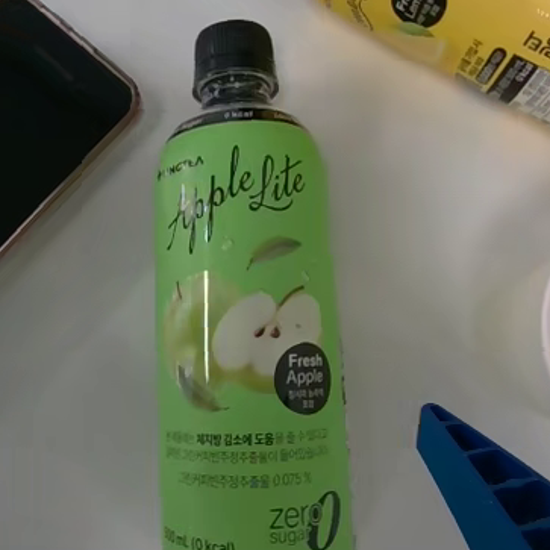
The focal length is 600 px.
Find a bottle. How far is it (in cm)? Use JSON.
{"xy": [249, 376], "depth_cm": 17.6}
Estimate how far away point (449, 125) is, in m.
0.248
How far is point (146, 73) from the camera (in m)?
0.268
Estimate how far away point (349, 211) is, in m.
0.246
